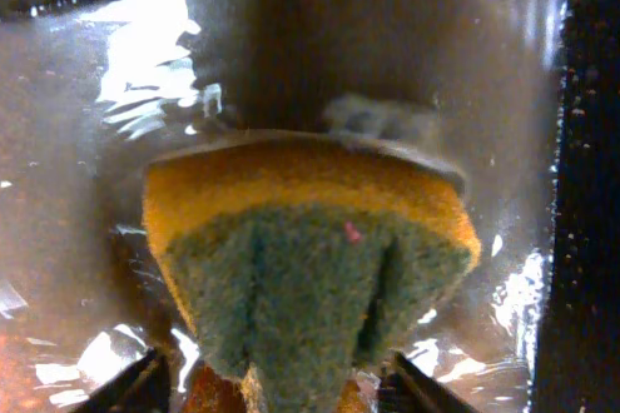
How much must you move, and which ways, to put your fingers on the sponge at (315,240)?
=> right by 0.6 cm, up by 4.4 cm, back by 1.8 cm
